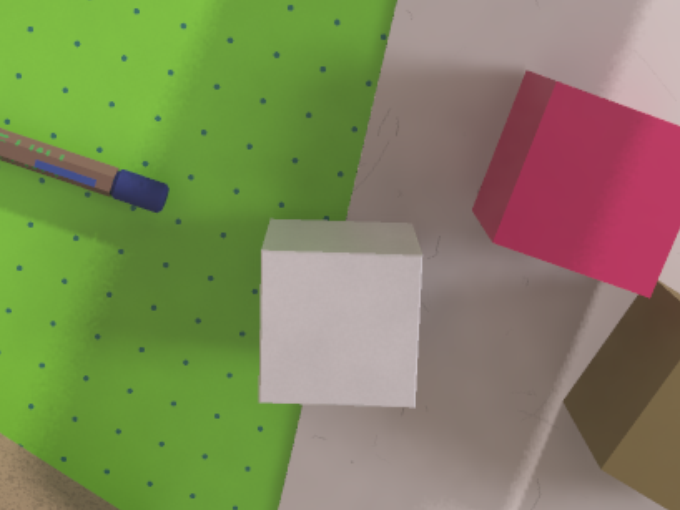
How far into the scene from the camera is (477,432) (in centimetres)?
28.8

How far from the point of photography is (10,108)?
0.269 metres

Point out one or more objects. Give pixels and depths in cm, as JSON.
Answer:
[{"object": "cube", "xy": [340, 313], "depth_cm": 24.3}, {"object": "block", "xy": [591, 183], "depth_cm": 23.5}]

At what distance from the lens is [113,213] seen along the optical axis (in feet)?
0.905

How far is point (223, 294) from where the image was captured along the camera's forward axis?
281 millimetres

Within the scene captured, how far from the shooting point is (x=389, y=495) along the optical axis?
29.2cm
